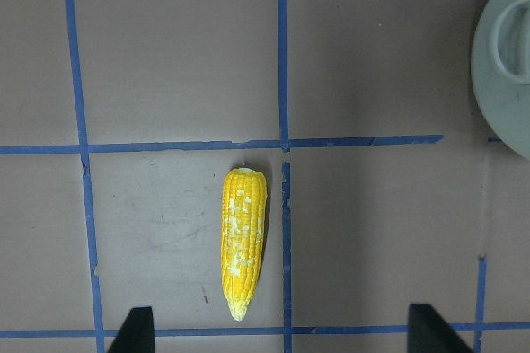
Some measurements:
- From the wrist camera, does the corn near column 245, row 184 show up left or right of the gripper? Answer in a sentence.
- Horizontally, the corn is offset from the gripper to the left.
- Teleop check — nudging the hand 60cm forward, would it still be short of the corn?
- no
